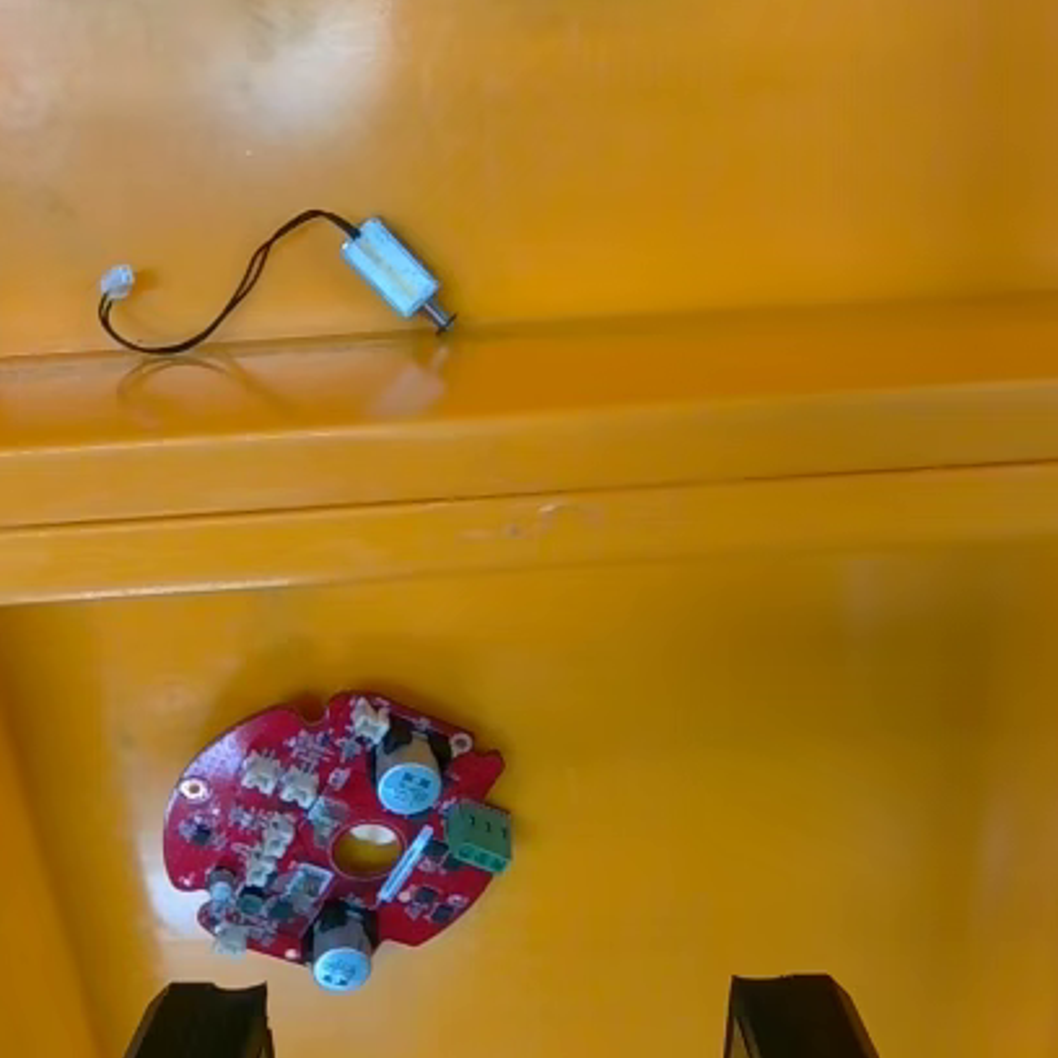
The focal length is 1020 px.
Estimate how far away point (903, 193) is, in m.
0.23
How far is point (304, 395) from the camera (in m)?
0.20
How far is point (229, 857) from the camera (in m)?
0.27
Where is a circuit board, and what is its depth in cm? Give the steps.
Position in the image: (338, 836)
Endpoints: (200, 927), (474, 734)
Size in pixels = sqrt((474 - 200)^2 + (927 - 734)^2) = 335 px
Physical size: about 9.5 cm
Depth = focal length * physical size / size in pixels = 1020 * 9.5 / 335 = 28.9 cm
